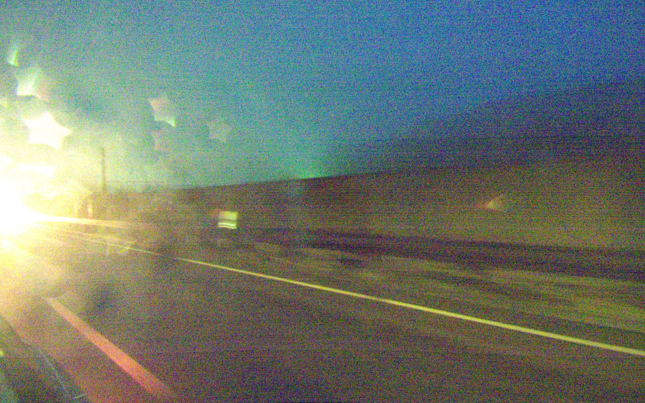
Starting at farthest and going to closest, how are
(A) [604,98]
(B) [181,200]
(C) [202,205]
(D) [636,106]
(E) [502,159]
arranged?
(B) [181,200], (C) [202,205], (E) [502,159], (A) [604,98], (D) [636,106]

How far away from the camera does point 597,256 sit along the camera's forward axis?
4.39m

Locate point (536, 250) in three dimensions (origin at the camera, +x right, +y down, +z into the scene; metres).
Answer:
(3.69, 0.82, 5.64)

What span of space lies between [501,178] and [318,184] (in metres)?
4.39

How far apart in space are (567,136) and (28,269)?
11810 millimetres

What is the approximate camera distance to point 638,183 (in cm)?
487

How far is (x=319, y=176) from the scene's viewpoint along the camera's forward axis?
8.94 m

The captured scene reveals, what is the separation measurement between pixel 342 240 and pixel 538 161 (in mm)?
3837

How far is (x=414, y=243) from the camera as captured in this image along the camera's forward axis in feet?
22.8

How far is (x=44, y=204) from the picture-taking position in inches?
1354

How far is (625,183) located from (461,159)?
2429 millimetres

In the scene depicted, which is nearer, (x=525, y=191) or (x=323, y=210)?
(x=525, y=191)

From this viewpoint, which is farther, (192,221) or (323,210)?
(192,221)

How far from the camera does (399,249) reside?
7.11 metres

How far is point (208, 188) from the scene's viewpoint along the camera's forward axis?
12.6 metres

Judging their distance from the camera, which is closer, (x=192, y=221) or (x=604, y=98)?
(x=604, y=98)

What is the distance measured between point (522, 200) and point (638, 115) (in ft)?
6.20

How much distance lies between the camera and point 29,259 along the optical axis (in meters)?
9.88

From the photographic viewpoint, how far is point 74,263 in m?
9.04

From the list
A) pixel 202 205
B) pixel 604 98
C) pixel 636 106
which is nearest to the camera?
pixel 636 106

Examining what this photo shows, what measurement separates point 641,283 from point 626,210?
105 cm

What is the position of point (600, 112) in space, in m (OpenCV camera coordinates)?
(4.39, -1.33, 5.20)

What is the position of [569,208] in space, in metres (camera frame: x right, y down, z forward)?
(4.09, 0.13, 5.44)
